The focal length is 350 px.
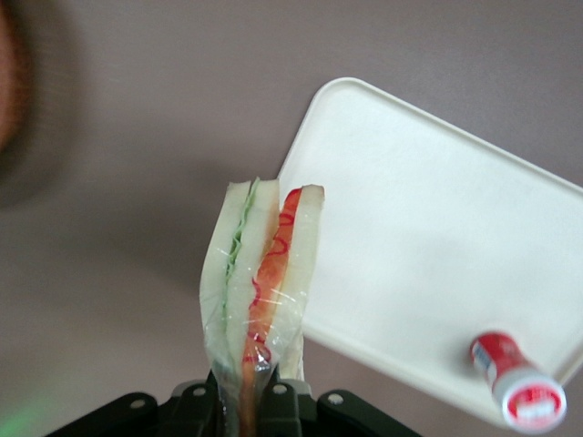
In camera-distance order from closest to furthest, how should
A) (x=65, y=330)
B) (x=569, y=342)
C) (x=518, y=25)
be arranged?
(x=518, y=25), (x=569, y=342), (x=65, y=330)

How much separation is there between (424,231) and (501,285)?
9.9cm

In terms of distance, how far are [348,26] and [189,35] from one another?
0.497ft

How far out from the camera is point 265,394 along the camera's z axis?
0.11m

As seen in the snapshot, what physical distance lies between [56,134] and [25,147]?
3.9 cm

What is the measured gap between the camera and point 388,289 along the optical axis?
1.242 ft

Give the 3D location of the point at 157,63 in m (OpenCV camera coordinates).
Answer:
(-0.136, -0.159, 0.348)

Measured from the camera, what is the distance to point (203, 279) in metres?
0.15

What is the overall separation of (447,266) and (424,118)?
0.498 ft

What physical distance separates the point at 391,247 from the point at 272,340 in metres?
0.26

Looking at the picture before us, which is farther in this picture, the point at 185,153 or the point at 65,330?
the point at 65,330

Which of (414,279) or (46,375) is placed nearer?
(414,279)

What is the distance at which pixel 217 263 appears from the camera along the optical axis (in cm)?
14.9

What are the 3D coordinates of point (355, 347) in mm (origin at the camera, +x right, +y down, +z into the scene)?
(70, 141, 400)

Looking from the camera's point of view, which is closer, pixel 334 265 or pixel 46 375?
pixel 334 265

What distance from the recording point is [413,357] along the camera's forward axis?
15.58 inches

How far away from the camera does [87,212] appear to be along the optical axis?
39.6 cm

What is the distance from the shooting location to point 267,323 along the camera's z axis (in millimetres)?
130

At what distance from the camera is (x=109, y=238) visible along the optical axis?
0.40 meters

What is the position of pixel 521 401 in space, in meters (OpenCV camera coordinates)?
(0.208, 0.163, 0.321)

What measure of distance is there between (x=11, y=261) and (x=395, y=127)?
1.532ft

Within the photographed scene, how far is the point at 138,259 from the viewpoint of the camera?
405 mm

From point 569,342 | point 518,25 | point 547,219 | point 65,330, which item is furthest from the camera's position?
point 65,330
